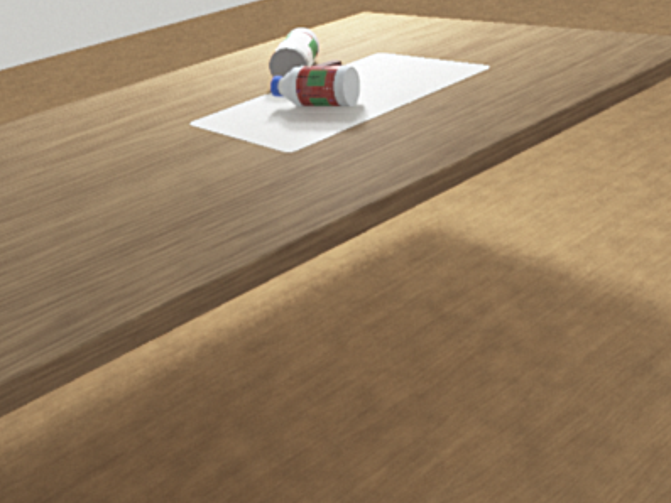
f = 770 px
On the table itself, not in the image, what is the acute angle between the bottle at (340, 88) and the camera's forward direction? About 59 degrees
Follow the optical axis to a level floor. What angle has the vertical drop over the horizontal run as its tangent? About 27 degrees
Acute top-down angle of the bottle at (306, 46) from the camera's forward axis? About 12 degrees
